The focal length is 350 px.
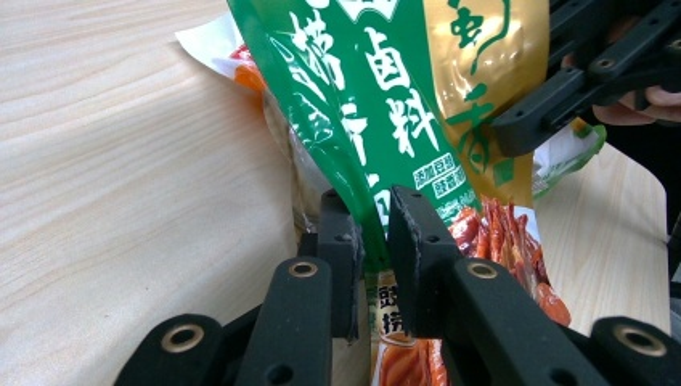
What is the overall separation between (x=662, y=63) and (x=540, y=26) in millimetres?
51

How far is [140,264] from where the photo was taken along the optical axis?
15.1cm

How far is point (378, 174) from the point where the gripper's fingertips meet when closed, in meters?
0.017

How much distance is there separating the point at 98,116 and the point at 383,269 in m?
0.180

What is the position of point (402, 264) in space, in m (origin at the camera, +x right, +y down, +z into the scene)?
(0.016, 0.018, 0.088)

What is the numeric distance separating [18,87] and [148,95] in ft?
0.200

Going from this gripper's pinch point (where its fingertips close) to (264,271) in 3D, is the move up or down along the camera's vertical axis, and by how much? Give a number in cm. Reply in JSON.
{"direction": "down", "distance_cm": 3.0}

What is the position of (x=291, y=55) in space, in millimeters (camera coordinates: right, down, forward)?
(-12, -35, 88)

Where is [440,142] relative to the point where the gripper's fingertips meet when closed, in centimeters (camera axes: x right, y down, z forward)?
(2.7, -2.6, 1.4)

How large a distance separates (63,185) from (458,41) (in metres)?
0.187

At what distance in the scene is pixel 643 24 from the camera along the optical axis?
151 mm

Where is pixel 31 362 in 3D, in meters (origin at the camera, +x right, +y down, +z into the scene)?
(-0.108, 0.059, 0.121)

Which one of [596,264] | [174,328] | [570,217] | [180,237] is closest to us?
[174,328]

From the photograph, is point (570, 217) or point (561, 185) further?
point (561, 185)

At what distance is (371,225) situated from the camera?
0.098 metres

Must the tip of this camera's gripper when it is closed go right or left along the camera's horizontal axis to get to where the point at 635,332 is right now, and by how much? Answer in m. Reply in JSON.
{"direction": "right", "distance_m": 0.038}

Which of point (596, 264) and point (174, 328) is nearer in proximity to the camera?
point (174, 328)

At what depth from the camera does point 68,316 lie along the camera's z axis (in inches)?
5.20

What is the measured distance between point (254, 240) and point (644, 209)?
33.3 cm

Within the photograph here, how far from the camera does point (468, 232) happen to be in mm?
133

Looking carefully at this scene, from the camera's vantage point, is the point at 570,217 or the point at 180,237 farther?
the point at 570,217

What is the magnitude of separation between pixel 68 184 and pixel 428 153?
163 millimetres

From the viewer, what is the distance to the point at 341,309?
0.079m

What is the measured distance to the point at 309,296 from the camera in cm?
6.3

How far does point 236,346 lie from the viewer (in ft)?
0.208

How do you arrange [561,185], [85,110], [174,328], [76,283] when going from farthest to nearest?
[561,185]
[85,110]
[76,283]
[174,328]

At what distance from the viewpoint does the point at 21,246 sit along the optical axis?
0.141 meters
